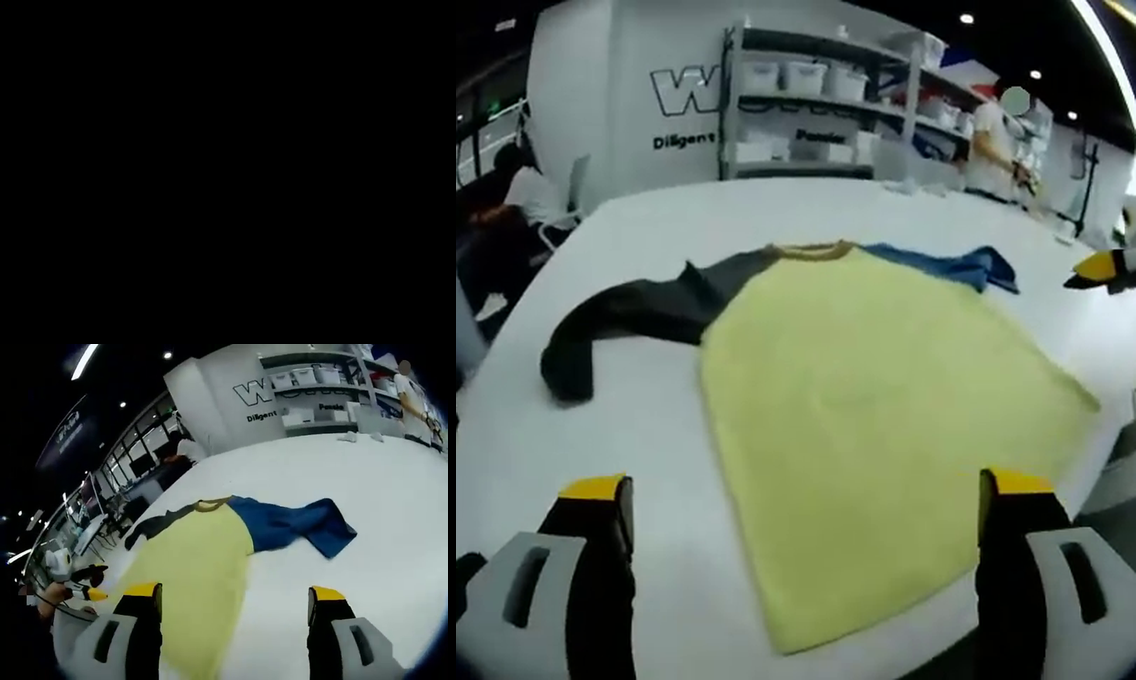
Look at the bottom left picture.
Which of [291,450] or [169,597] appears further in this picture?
[291,450]

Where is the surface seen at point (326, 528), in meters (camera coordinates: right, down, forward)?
(0.164, 0.015, 0.220)

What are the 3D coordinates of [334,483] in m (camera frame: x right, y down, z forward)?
(0.272, -0.098, 0.315)

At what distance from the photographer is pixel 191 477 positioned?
82.6 cm

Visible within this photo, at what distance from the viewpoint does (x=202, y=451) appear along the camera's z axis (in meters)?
2.112

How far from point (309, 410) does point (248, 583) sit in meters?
2.373

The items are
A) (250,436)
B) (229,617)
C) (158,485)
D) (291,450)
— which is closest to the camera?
(229,617)

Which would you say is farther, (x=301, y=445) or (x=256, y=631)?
(x=301, y=445)

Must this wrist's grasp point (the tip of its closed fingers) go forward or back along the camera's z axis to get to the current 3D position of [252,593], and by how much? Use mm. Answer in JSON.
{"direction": "forward", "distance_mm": 68}

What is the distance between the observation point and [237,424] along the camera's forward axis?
7.344 ft

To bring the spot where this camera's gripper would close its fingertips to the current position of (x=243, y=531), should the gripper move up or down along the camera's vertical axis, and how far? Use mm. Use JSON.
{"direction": "up", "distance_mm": 32}

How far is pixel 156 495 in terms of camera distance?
7.025ft

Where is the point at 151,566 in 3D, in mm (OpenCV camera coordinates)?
(-207, 118, 322)

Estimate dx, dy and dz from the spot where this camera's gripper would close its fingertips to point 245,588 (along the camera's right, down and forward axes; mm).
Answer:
(8, 47, 76)

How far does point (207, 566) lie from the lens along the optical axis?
0.264m

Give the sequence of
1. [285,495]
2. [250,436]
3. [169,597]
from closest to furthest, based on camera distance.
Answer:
[169,597], [285,495], [250,436]

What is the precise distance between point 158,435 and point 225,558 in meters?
4.203

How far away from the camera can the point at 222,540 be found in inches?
11.90

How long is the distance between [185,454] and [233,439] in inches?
38.46

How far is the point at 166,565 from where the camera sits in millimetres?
305

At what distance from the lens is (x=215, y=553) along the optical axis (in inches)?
11.13

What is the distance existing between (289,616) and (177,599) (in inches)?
7.36

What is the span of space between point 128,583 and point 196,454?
6.956ft

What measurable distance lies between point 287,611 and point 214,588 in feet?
0.392

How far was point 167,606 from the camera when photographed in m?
0.219

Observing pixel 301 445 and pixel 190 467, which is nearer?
pixel 301 445

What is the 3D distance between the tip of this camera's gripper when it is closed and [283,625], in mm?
96
